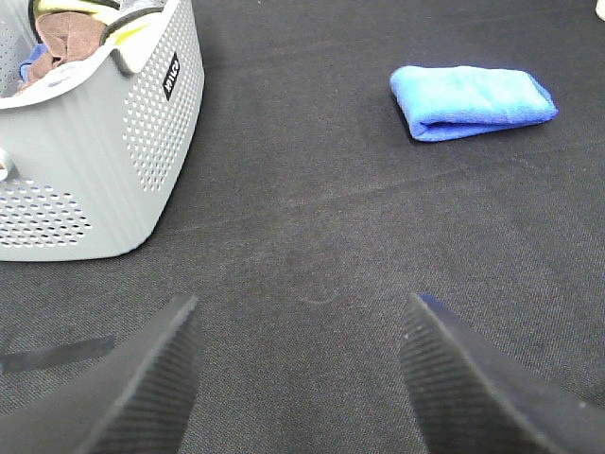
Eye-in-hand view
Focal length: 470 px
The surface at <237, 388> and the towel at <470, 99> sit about 15.1 inches from each other.
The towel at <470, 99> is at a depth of 20.5 inches.
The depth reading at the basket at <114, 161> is 15.2 inches.
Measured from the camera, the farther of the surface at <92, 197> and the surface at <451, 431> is the surface at <92, 197>.
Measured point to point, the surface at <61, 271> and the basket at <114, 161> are 5.3 inches apart.
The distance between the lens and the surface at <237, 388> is 14.3 inches.
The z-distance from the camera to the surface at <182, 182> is 20.3 inches.
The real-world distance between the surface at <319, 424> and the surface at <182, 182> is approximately 11.5 inches.
